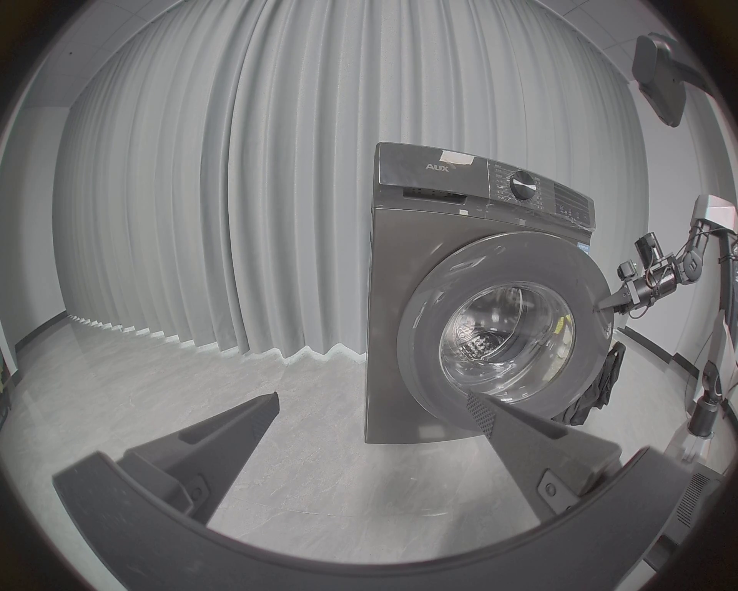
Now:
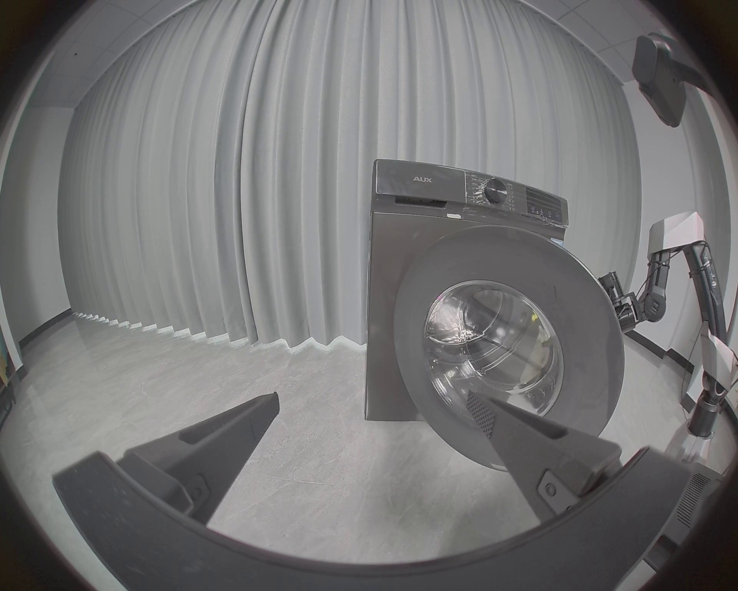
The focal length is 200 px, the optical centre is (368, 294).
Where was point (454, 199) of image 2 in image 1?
[476, 193]
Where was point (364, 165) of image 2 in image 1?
[364, 159]
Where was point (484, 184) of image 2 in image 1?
[510, 177]
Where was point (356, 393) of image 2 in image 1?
[355, 410]
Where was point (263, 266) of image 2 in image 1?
[254, 270]
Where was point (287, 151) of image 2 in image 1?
[279, 144]
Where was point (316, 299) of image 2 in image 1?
[312, 305]
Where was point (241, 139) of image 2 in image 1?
[230, 132]
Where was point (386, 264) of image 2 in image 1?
[390, 273]
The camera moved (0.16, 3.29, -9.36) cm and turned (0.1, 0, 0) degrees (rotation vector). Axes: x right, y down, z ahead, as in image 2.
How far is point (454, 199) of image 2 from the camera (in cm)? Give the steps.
Same point in image 1: (476, 193)
Lens distortion: too large to triangulate
Estimated depth: about 41.6 cm
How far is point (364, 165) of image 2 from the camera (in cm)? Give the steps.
Same point in image 1: (364, 159)
Lens distortion: too large to triangulate
Estimated depth: about 83.7 cm
